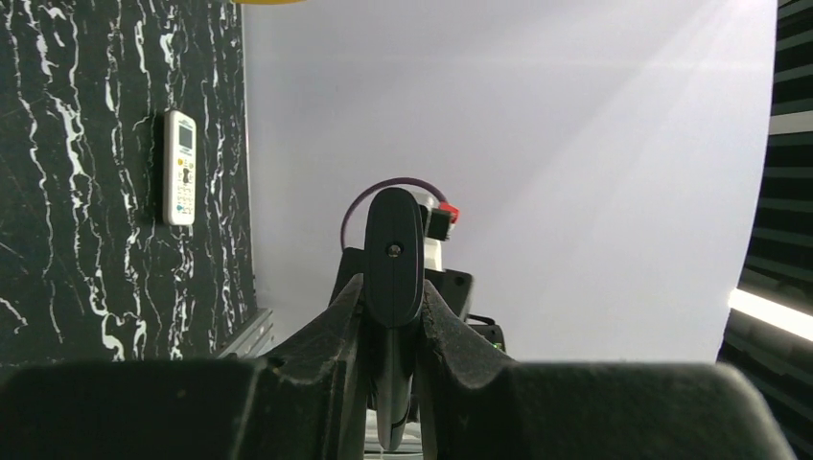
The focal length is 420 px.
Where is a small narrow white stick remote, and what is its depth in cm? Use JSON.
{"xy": [178, 125], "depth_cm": 47.5}
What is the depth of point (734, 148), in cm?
76.1
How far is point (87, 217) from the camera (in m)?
0.367
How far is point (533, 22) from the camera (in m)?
0.750
